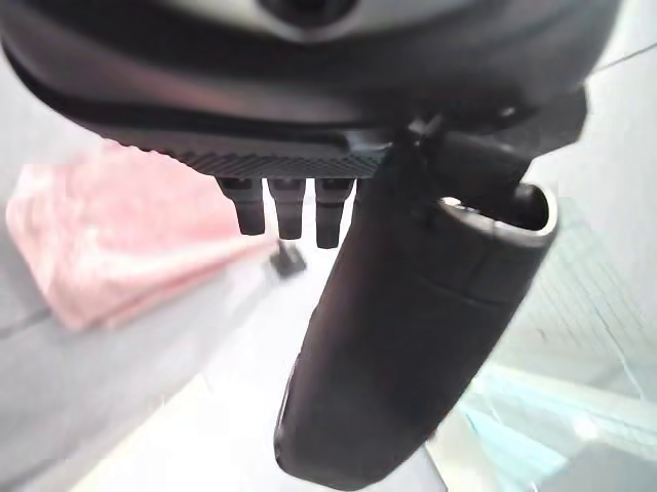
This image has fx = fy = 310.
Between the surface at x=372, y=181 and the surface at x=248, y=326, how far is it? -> I'd say 52.7 centimetres.
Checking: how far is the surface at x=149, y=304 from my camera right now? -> I'd say 50.8 centimetres.
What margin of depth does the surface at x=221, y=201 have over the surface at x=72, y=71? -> Depth difference is 47.0 centimetres.
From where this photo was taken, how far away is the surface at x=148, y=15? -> The camera is 4.1 centimetres from the surface at x=148, y=15.
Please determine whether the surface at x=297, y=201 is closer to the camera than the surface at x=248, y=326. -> yes
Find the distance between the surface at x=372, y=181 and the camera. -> About 6.7 centimetres.
